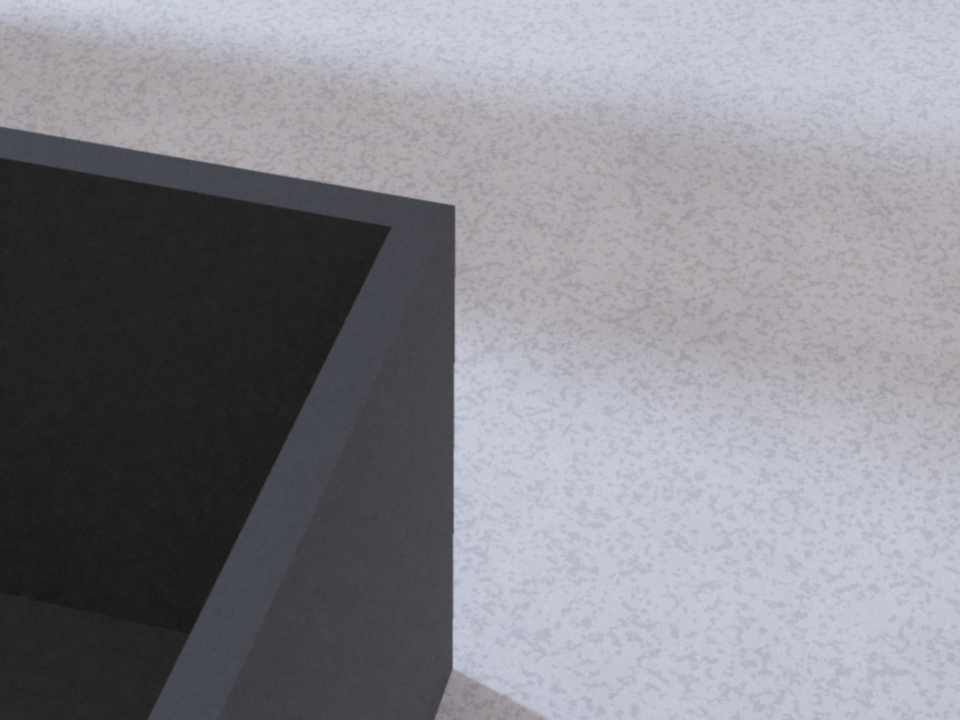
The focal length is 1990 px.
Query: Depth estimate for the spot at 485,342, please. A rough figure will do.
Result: About 19 in
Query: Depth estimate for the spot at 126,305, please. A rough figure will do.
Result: About 14 in
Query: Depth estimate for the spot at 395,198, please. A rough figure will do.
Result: About 13 in
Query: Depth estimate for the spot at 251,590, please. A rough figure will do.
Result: About 11 in
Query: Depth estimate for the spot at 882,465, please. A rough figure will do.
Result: About 18 in
